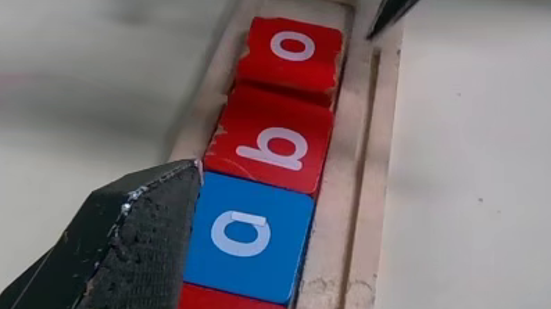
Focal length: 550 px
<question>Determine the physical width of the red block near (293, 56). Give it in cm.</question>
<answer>3.0 cm.</answer>
